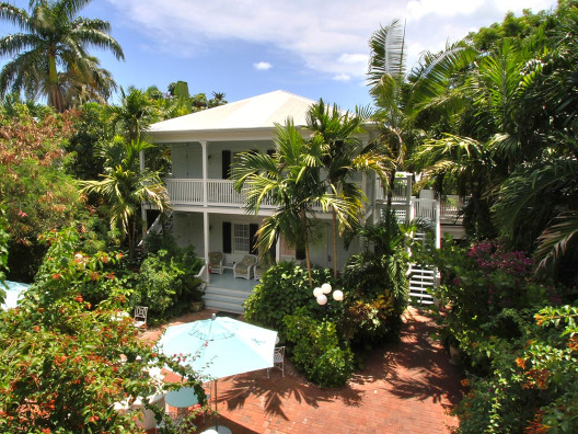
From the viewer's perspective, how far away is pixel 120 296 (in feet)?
13.3

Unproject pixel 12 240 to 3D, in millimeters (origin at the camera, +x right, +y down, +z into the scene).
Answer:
(-8292, 701, 10380)

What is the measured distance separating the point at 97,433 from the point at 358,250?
460 inches

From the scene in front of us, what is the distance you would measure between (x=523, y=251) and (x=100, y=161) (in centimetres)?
1424

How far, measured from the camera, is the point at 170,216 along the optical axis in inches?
598

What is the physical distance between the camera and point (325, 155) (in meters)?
9.47

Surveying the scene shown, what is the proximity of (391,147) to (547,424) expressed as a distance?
8.52 m

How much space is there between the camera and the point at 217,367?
633 cm

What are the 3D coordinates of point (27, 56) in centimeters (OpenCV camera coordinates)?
(-1298, -798, 1694)

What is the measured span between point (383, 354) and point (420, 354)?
987 millimetres

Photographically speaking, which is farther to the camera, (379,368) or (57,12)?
(57,12)

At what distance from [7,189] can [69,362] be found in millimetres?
9137

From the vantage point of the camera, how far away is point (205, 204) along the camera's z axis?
43.3 ft

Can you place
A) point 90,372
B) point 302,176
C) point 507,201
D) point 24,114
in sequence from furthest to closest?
point 24,114
point 302,176
point 507,201
point 90,372

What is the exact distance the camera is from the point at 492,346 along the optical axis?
18.5 ft

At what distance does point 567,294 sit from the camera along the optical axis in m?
6.90

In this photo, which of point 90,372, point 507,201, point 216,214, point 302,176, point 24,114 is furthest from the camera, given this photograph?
point 216,214

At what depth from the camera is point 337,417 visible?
307 inches

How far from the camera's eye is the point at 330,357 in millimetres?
8824

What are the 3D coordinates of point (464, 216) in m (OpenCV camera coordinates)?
(5.15, -0.05, 11.74)

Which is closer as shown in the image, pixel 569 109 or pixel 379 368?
pixel 569 109

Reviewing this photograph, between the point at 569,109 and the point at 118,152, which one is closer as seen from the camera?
the point at 569,109

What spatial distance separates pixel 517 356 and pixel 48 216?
1119 cm
